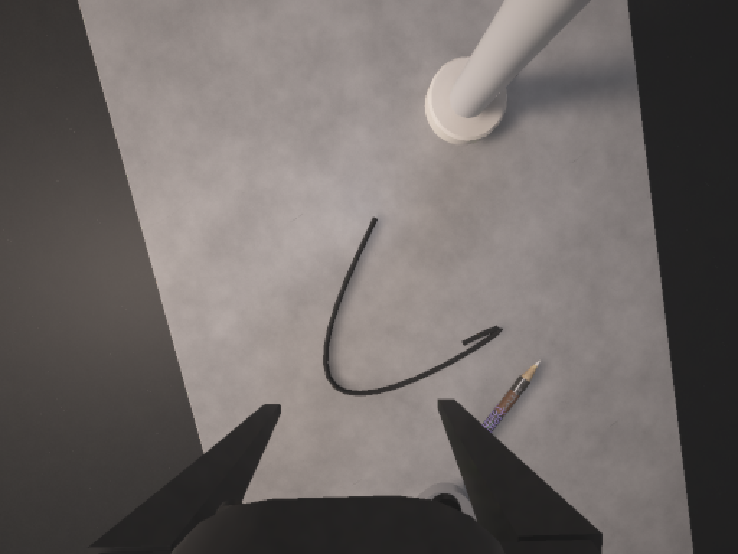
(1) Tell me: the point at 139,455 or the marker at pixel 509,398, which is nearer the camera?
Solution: marker at pixel 509,398
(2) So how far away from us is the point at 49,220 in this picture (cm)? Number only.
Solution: 106.5
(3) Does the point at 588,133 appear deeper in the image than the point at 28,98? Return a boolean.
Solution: false
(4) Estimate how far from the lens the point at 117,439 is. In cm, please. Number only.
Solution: 114.2
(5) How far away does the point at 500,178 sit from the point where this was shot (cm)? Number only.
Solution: 39.1
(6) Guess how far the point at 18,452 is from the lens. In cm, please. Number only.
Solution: 113.2
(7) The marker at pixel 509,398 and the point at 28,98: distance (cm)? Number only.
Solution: 157.2
